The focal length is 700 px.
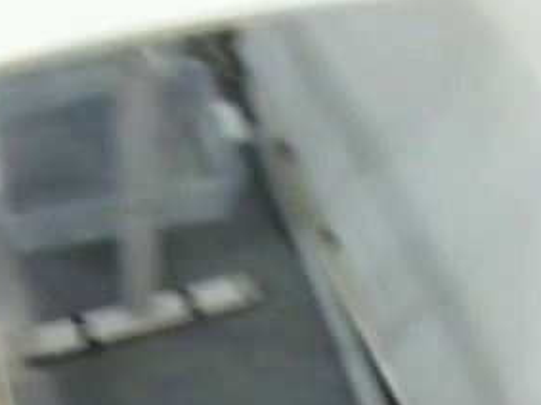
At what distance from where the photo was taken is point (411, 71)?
1123mm

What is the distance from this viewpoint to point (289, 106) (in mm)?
1638

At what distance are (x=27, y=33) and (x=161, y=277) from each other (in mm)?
1025

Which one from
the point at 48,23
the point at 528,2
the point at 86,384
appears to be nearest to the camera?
the point at 48,23

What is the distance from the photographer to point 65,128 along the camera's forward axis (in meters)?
1.658

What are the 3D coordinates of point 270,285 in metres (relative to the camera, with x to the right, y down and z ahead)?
(0.001, 0.186, 1.565)

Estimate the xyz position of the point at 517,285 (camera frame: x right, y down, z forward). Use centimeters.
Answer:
(35.8, 11.1, 96.4)

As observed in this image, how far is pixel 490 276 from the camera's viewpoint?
1.028 meters

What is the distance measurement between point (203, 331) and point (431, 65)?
757mm

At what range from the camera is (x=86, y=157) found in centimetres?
161.3

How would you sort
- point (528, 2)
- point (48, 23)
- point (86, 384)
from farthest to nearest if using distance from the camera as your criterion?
point (86, 384), point (528, 2), point (48, 23)

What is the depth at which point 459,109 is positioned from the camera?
102.1 cm

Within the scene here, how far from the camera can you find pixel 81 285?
58.86 inches

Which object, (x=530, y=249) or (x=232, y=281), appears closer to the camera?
(x=530, y=249)

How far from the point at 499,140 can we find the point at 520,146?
1.84 inches

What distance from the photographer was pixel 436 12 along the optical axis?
1.020 meters

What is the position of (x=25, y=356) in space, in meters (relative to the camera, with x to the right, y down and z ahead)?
(-0.526, 0.323, 1.408)

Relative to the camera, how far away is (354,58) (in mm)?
1306

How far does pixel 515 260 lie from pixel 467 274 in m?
0.139

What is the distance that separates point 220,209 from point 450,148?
690mm

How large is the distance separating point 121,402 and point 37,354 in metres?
0.216

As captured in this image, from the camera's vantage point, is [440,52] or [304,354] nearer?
[440,52]

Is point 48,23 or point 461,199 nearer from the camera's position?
point 48,23
